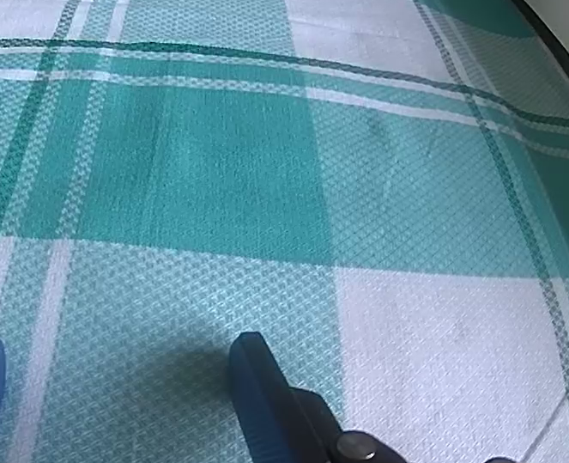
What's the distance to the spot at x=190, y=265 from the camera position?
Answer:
Estimated at 140 millimetres.
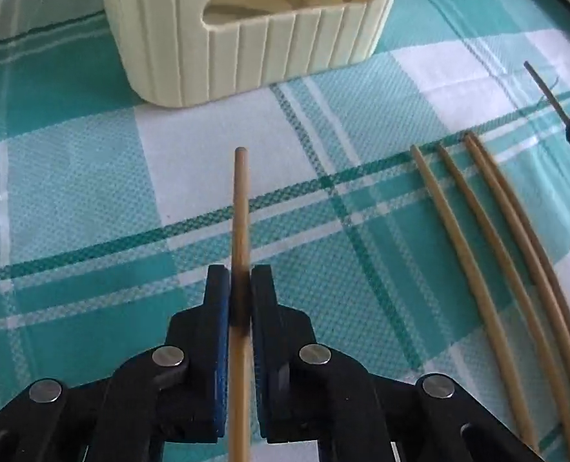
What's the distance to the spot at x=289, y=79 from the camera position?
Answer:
Estimated at 216 millimetres.
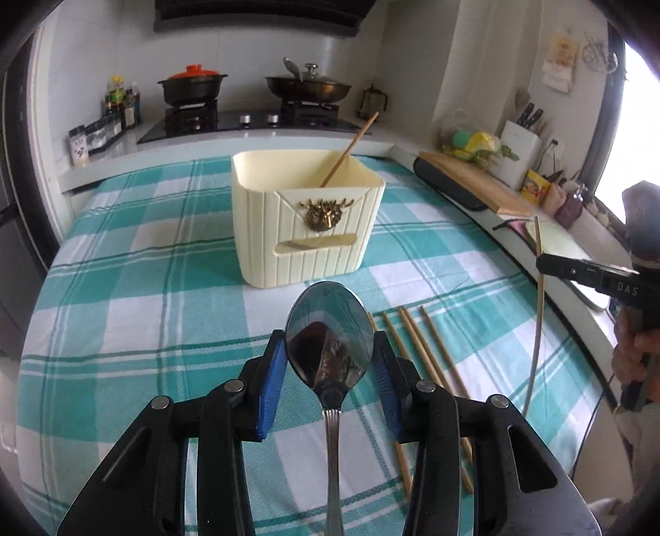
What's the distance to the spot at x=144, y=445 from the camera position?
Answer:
Estimated at 48 millimetres.
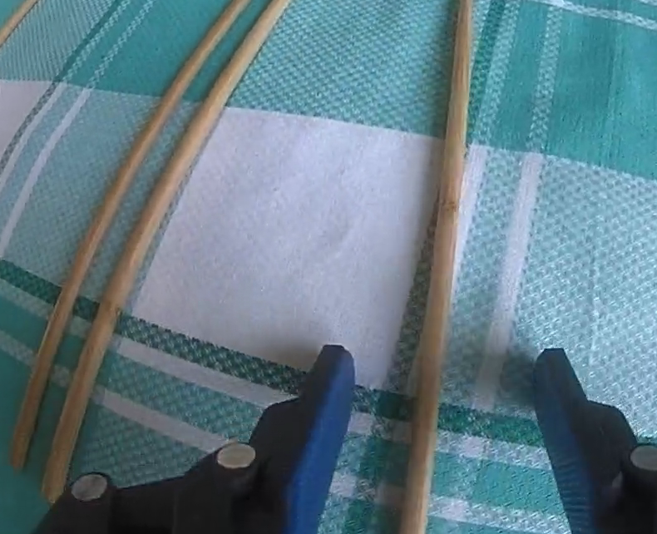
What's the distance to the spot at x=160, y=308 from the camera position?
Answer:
Estimated at 145 millimetres.
